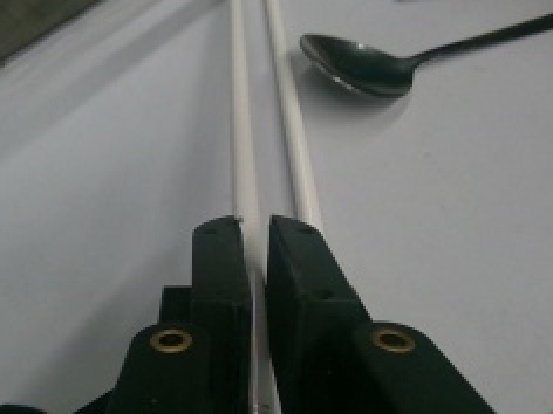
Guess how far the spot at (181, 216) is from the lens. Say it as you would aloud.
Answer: One hundred forty-eight millimetres.
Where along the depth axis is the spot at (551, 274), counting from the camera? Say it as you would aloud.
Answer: One hundred sixty-five millimetres.
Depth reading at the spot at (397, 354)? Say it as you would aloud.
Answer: Sixty-nine millimetres.
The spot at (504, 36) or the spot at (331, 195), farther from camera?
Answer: The spot at (504, 36).
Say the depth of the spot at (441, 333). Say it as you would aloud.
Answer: One hundred forty-six millimetres.
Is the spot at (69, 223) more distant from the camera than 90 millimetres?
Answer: Yes.
